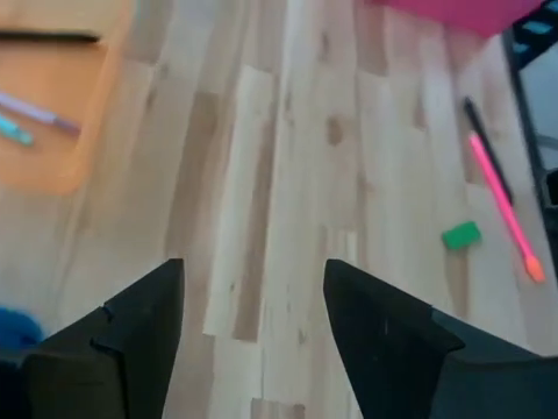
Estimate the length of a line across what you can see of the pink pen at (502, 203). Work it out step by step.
Physical size ≈ 17.7 cm
Opposite edges: (470, 136), (541, 282)
Size in pixels = √((541 − 470)² + (282 − 136)²) = 162 px
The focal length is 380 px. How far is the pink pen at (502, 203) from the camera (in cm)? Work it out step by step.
Distance = focal length × physical size ÷ size in pixels = 380 × 17.7 ÷ 162 = 41.5 cm
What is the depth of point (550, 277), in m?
0.391
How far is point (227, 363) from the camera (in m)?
0.288
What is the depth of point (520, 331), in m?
0.357
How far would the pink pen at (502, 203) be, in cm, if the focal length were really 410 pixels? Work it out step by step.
Distance = focal length × physical size ÷ size in pixels = 410 × 17.7 ÷ 162 = 44.8 cm
